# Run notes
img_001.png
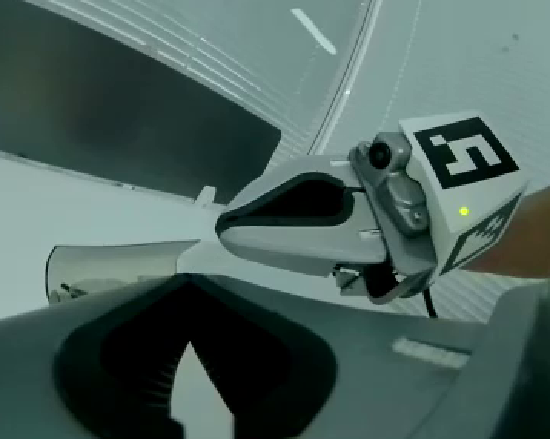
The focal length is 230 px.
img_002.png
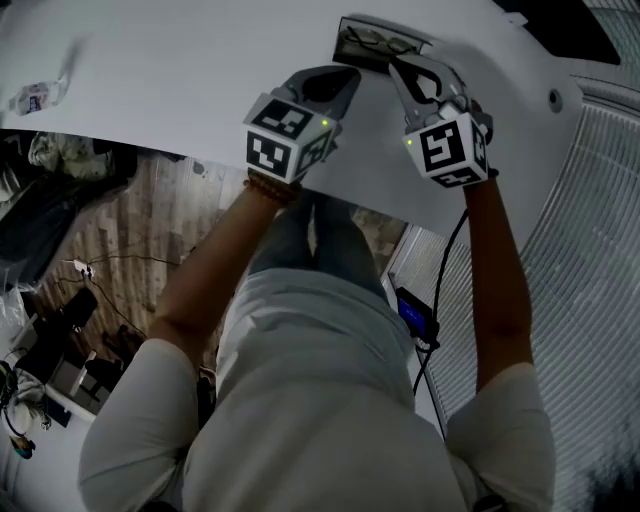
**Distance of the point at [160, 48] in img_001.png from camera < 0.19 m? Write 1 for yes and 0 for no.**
0

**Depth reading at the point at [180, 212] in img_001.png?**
About 0.424 m.

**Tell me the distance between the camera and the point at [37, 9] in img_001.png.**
About 0.110 m.

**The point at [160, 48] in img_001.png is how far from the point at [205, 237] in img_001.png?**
About 0.357 m.

